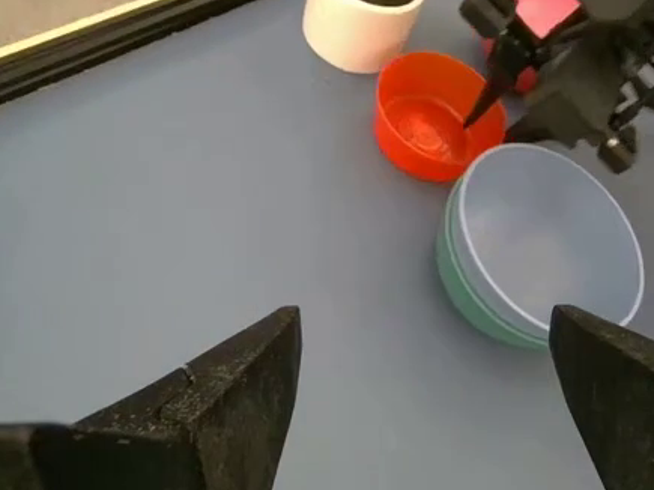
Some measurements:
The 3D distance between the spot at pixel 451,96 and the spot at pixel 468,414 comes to 28.8cm.
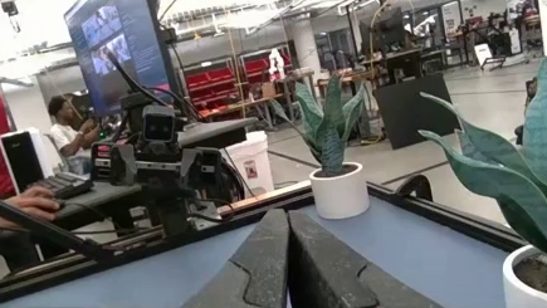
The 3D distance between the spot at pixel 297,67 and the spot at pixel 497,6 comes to 236.4cm.
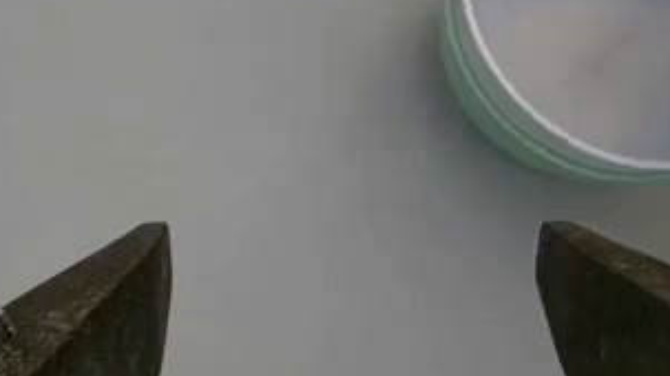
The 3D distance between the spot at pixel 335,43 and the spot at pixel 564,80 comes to 12.2cm.
